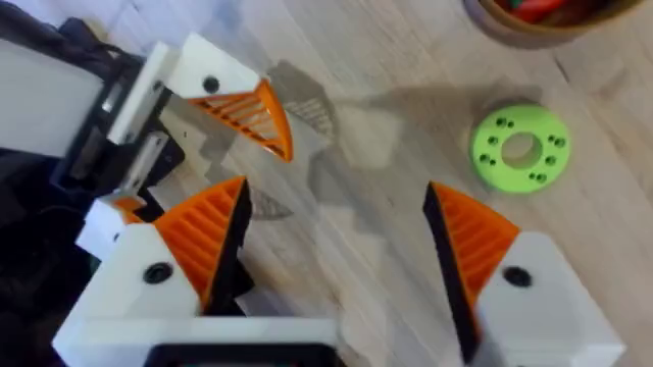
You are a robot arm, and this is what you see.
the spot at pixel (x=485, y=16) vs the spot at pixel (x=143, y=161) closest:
spot at pixel (x=143, y=161)
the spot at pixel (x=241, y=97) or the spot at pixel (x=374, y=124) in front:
spot at pixel (x=241, y=97)
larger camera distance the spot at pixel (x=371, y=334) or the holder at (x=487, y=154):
spot at pixel (x=371, y=334)
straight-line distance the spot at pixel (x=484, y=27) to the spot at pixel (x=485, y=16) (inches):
0.4
